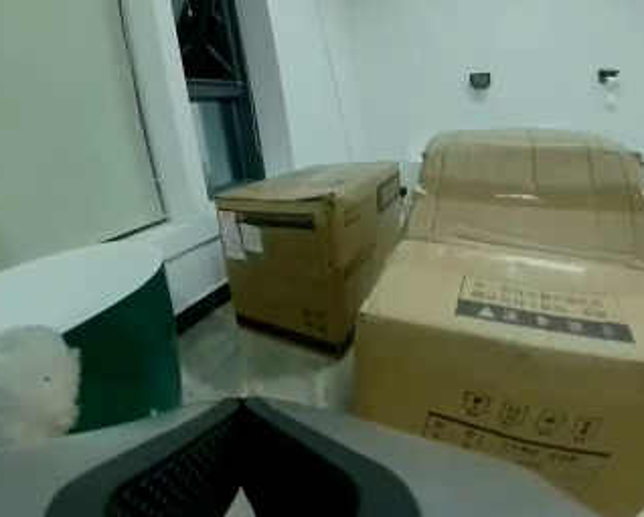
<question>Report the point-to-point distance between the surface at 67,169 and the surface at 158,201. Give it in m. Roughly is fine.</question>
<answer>0.41</answer>
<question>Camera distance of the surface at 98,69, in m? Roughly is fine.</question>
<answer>0.82</answer>
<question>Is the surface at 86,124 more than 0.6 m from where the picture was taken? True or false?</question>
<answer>True</answer>
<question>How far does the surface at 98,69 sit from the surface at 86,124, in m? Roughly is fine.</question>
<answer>0.23</answer>
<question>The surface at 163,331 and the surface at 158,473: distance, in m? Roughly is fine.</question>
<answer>0.52</answer>
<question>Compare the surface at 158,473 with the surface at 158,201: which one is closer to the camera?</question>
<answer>surface at 158,473</answer>
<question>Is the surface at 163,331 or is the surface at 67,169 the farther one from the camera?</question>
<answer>surface at 67,169</answer>
